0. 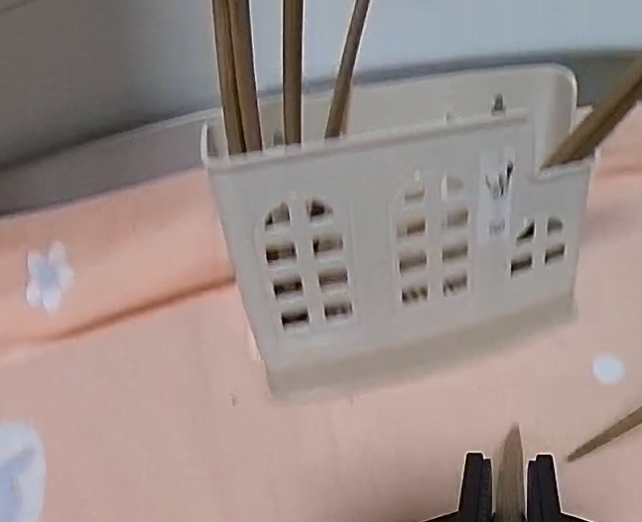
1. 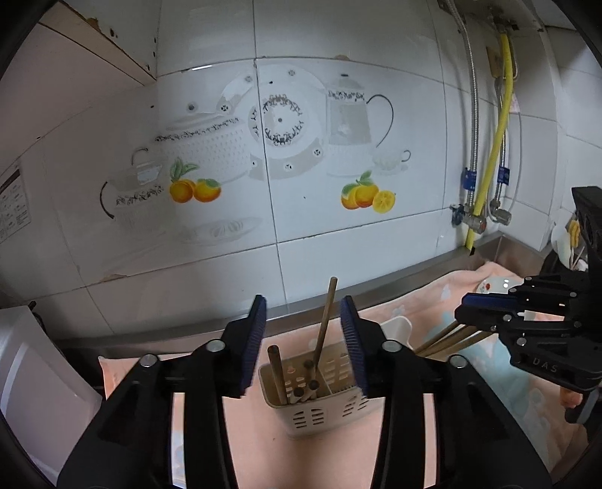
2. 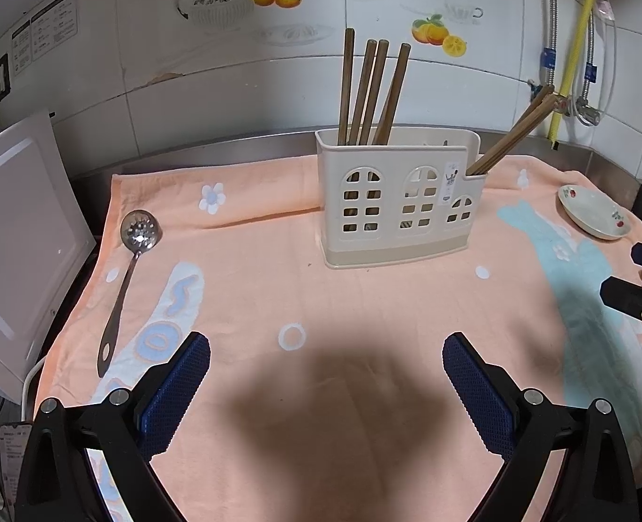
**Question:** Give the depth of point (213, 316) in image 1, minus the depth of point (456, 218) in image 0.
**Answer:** 5.0 cm

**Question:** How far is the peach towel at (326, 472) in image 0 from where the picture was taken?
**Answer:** 28.6 cm

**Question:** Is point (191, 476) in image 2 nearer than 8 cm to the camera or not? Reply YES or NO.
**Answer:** NO

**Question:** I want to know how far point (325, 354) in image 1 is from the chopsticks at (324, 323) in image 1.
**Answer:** 5.0 cm

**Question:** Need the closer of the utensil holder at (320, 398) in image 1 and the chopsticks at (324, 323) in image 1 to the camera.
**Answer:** the utensil holder

